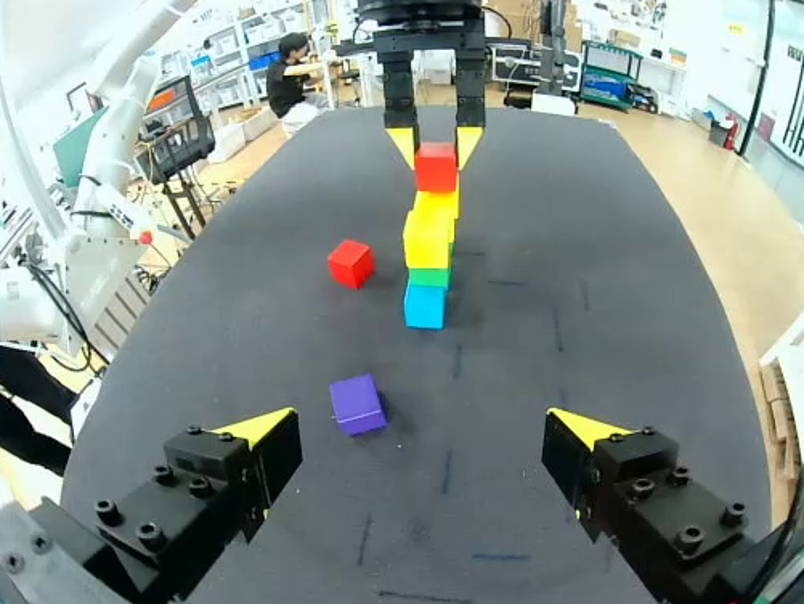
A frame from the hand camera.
**Question:** What's the depth to the red cube at (x=435, y=166)? (in inches)
**Answer:** ~9.5 in.

**Question:** What's the grasp width for the red cube at (x=435, y=166)? (in inches)
**Answer:** ~1.2 in.

